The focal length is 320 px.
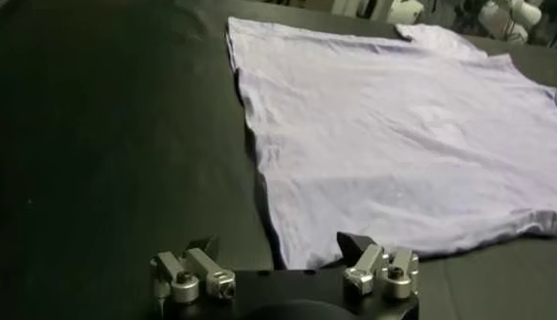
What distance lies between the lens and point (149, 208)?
23.7cm

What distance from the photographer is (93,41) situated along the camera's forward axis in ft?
1.209

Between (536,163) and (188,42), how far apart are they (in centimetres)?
47.3

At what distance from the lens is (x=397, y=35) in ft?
2.047

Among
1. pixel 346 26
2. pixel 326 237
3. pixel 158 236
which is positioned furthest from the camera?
pixel 346 26

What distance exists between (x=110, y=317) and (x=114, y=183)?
0.334 feet

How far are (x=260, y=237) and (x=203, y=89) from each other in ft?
0.624

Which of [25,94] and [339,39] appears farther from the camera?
[339,39]

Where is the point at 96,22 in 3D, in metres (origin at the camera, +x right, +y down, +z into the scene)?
(-0.231, -0.174, 0.396)

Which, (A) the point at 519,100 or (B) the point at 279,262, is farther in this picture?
(A) the point at 519,100

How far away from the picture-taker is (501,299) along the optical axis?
10.37 inches

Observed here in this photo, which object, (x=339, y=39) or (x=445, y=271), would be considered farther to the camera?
(x=339, y=39)

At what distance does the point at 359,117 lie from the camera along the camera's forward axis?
1.265ft

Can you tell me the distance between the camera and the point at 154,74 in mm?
354

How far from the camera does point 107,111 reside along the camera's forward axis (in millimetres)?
296

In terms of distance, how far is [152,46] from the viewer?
391mm

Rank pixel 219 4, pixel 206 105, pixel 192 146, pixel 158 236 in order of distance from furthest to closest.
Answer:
pixel 219 4 → pixel 206 105 → pixel 192 146 → pixel 158 236

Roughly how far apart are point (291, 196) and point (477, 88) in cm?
42.4

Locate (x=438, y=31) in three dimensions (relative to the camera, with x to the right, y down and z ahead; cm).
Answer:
(32.5, -26.2, 66.1)

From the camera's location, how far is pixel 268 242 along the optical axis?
24.4 centimetres

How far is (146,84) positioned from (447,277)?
1.116 ft

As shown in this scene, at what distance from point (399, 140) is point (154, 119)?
0.270 metres

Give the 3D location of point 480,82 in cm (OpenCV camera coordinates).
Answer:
(33.8, -12.9, 54.4)
